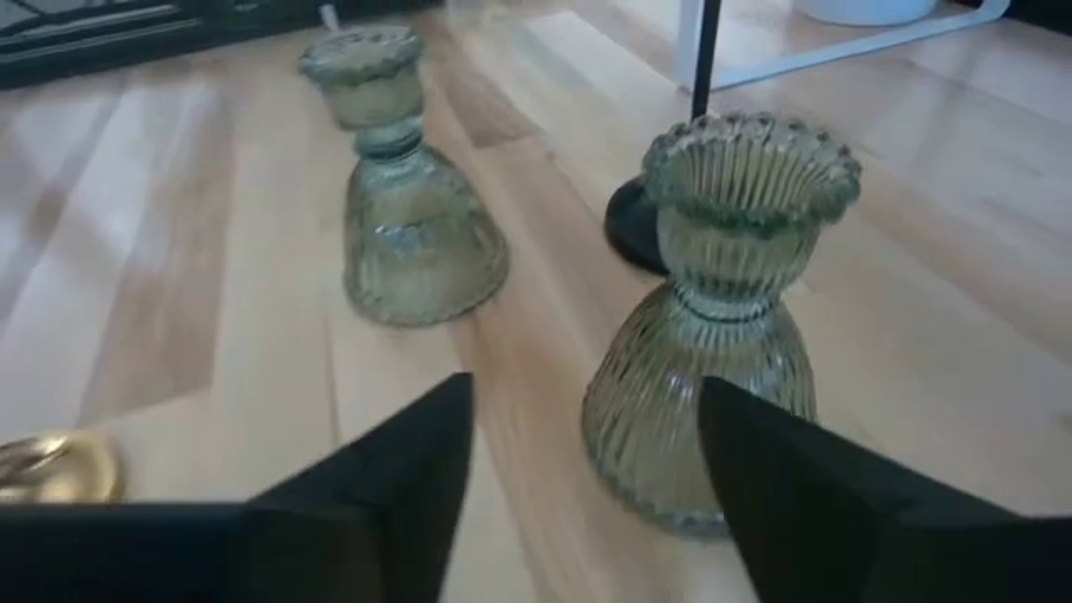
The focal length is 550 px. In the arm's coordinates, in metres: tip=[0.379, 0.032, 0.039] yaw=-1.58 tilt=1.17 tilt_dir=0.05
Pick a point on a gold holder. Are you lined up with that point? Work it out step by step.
Gold holder: pixel (57, 463)
Where the gripper would land if lowered straight down: (599, 520)
Offset right in the image ≈ -0.175 m
Offset up in the image ≈ 0.024 m
Image right, in the arm's axes = (cos(yaw), sin(yaw)) = (cos(-1.58), sin(-1.58)) = (-0.009, -1.000)
Image up, in the arm's axes = (-sin(yaw), cos(yaw)) = (1.000, -0.009)
Move = offset right × image right + offset up × image up = -0.175 × (-0.009, -1.000) + 0.024 × (1.000, -0.009) = (0.026, 0.175) m
Goal = tip + move = (0.379, 0.032) + (0.026, 0.175) = (0.405, 0.207) m
Distance to move = √(0.026² + 0.175²) = 0.177 m
Lined up (within 0.02 m)? 0.177 ≥ 0.02, so no
